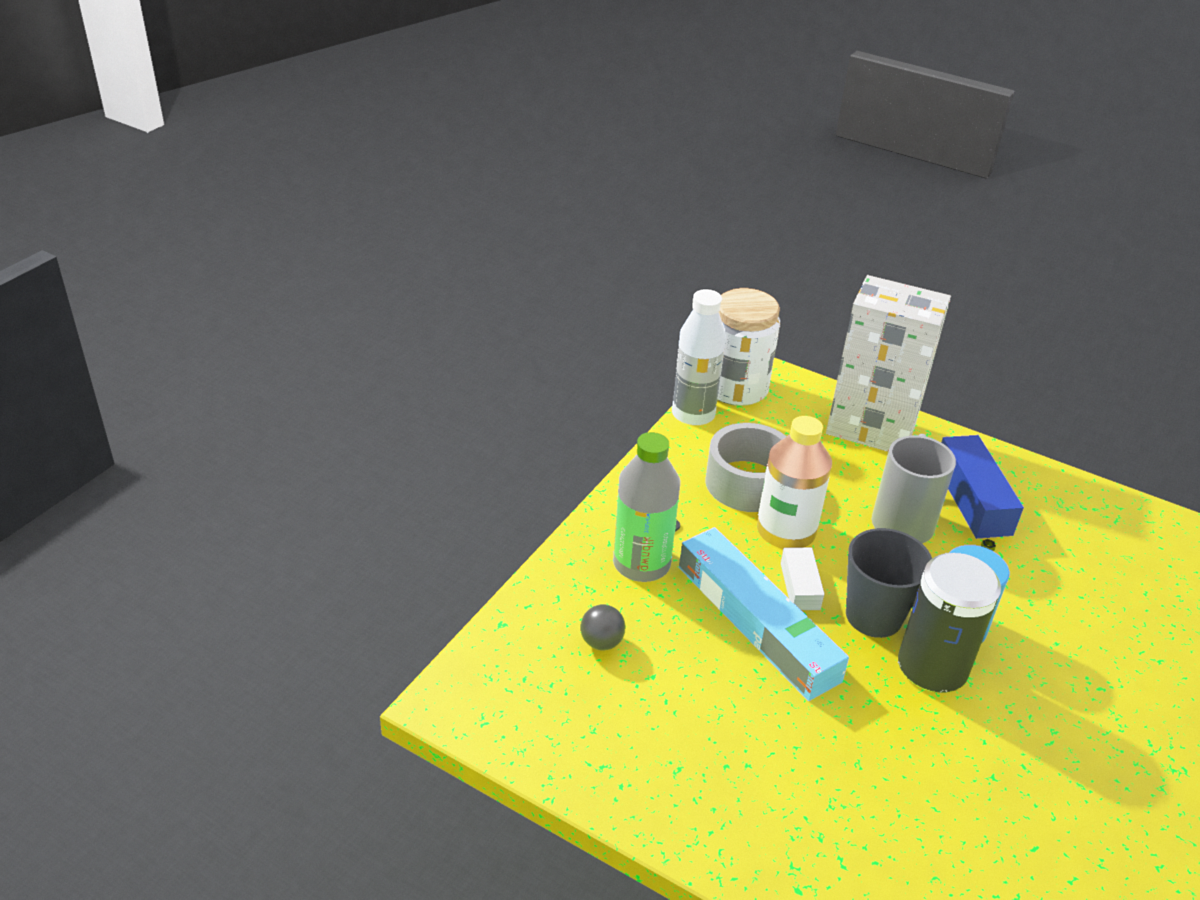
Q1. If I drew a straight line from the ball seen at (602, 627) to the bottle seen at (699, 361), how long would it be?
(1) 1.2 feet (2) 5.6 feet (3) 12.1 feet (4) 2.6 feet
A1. (1)

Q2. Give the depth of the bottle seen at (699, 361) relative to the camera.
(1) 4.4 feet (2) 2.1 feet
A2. (1)

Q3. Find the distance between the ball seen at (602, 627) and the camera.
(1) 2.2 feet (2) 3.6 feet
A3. (2)

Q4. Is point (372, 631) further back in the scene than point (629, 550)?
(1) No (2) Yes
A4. (2)

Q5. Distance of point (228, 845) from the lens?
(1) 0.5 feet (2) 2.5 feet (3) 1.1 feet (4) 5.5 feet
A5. (4)

